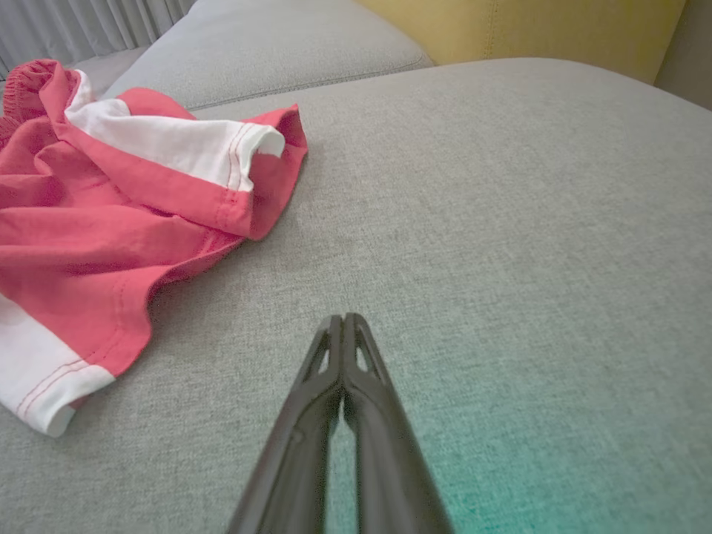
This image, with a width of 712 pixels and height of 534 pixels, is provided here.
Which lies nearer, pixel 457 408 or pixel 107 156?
pixel 457 408

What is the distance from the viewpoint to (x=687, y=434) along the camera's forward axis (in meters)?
0.109

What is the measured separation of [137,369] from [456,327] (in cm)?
12.4

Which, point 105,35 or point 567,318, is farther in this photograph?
point 105,35

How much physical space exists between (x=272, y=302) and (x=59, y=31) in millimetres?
3926

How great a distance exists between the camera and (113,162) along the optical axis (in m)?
0.178

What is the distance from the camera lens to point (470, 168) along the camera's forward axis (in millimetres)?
215

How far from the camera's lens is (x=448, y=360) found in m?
0.131

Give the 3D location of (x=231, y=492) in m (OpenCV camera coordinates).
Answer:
(-0.039, 0.070, 0.106)

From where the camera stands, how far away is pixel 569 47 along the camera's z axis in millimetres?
513

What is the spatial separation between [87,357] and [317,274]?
0.313ft

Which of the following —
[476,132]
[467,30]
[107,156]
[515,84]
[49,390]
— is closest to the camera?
[49,390]

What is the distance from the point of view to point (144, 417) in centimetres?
12.2

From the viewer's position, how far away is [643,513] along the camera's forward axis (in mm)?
97

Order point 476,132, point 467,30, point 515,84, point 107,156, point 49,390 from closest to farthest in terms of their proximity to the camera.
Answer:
point 49,390 < point 107,156 < point 476,132 < point 515,84 < point 467,30

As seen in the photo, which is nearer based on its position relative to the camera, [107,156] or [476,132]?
[107,156]

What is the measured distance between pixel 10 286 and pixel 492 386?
19.8 centimetres

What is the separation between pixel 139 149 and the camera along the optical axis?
17.3cm

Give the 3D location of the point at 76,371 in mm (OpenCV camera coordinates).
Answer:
(-101, 38, 124)

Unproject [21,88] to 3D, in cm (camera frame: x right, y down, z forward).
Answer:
(-25.9, -13.9, 27.2)

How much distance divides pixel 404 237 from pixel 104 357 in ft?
0.444

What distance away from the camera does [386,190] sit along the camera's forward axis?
20.4 cm

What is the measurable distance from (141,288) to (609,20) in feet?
2.099
